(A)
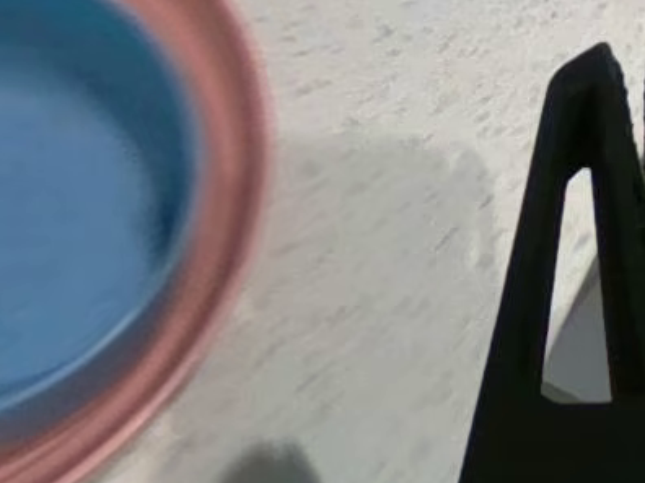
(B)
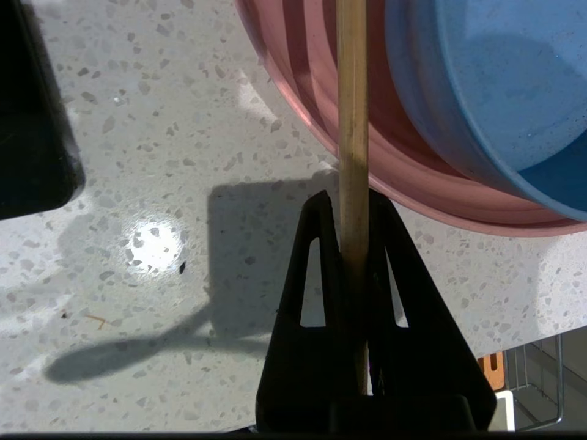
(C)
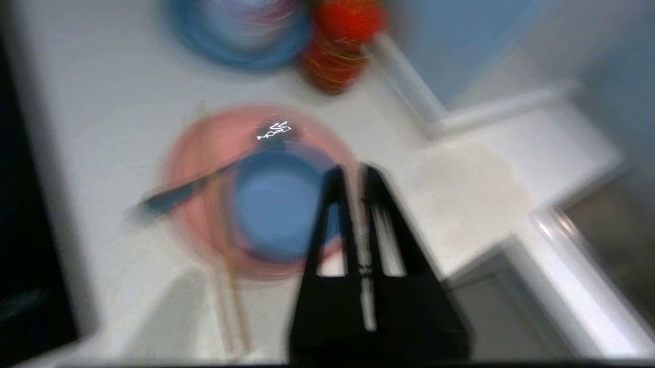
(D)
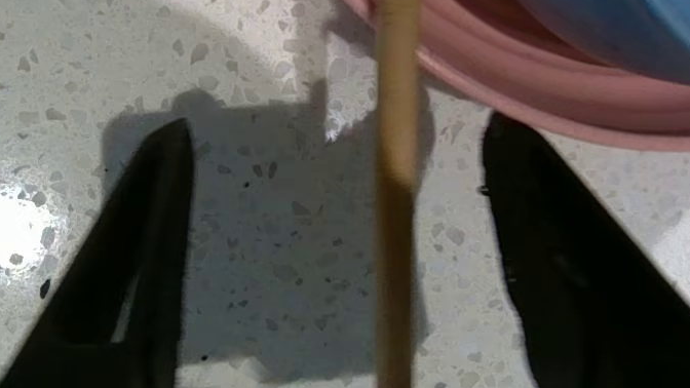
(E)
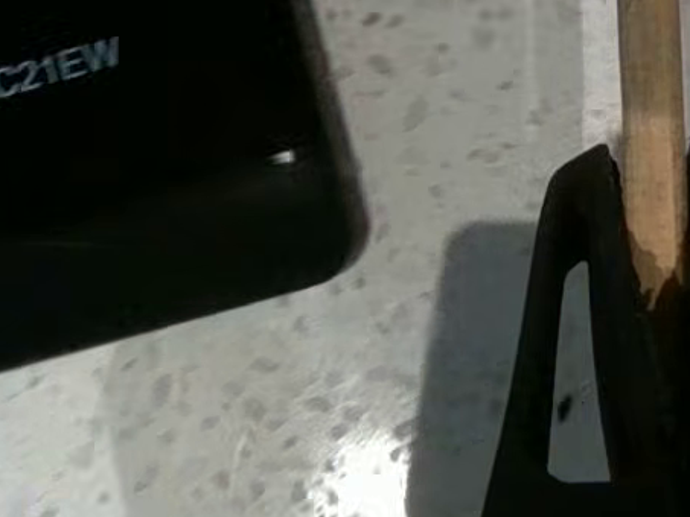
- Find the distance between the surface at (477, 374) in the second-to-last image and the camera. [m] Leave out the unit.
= 0.168
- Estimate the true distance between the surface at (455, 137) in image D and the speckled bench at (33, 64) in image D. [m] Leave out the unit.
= 0.092
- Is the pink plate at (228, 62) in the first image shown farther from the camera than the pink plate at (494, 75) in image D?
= Yes
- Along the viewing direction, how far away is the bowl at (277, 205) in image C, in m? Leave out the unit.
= 0.316
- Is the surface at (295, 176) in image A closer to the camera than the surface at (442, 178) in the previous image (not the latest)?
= No
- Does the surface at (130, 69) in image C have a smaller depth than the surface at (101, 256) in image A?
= No
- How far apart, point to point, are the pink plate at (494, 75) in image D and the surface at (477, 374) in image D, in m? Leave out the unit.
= 0.075
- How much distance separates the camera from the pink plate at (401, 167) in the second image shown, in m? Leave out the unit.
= 0.141
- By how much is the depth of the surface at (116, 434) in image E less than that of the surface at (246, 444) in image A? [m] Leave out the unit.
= 0.117
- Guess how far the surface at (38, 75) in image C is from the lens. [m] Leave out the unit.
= 0.336
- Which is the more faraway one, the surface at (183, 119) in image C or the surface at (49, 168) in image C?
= surface at (183, 119) in image C
